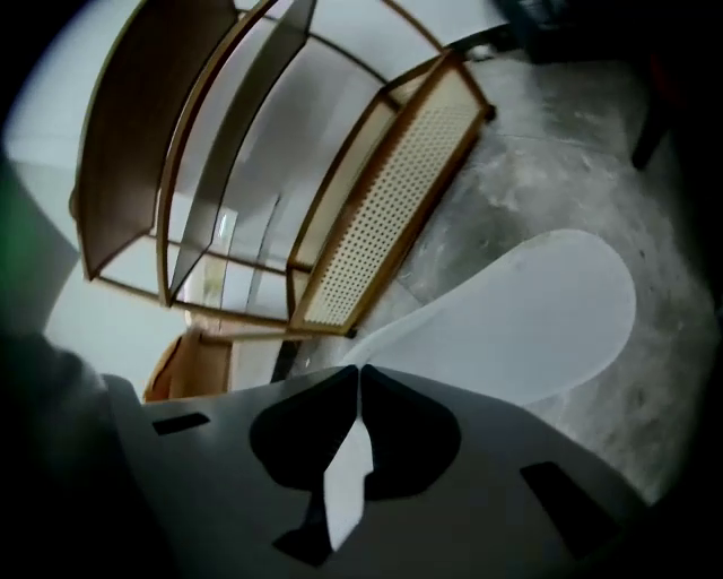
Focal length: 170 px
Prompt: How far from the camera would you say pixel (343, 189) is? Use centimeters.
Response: ~49.9 centimeters.

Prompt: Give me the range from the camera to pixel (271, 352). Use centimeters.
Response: ~76.4 centimeters.

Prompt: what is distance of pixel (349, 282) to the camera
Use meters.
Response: ~0.346 meters.

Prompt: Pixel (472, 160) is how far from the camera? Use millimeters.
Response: ~288 millimeters.

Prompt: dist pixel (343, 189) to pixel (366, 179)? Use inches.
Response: ~11.9 inches.

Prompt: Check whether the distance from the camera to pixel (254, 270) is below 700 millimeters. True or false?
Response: True.

